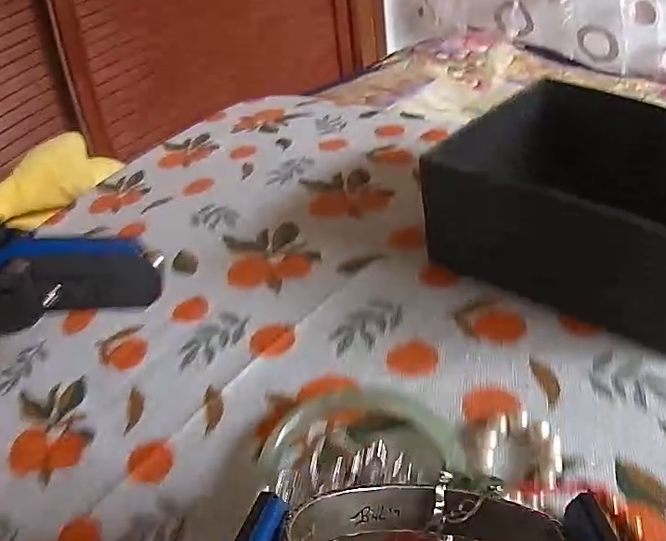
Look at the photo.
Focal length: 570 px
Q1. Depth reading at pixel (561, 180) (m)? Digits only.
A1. 0.305

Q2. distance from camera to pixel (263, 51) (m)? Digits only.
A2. 1.162

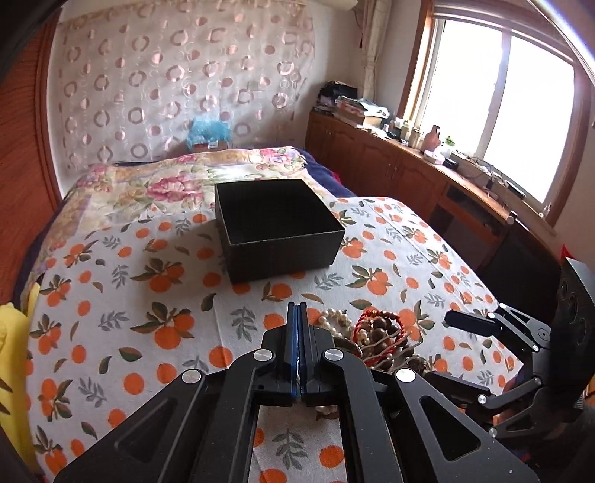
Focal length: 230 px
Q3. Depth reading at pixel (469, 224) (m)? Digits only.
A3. 0.991

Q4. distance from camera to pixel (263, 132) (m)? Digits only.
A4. 1.873

